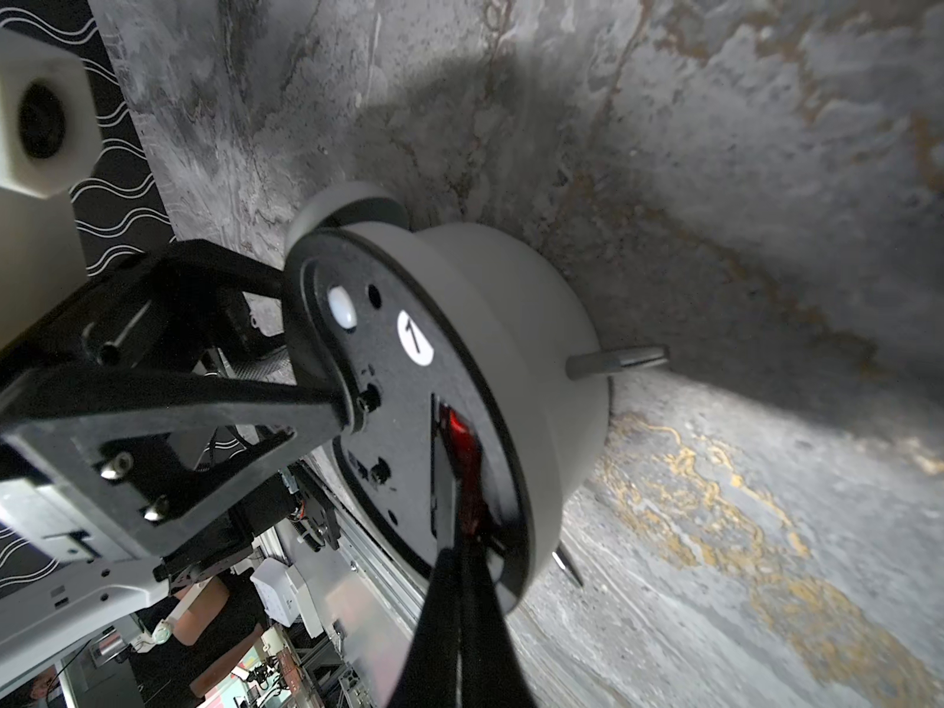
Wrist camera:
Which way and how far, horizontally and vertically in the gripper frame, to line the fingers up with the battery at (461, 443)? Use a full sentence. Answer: In the end effector's frame, pointing the fingers straight at the battery at (461, 443) calls for a shift of 2 millimetres to the left and 26 millimetres up.
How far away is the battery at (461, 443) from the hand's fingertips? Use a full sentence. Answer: The battery at (461, 443) sits 29 millimetres from the gripper's fingertips.
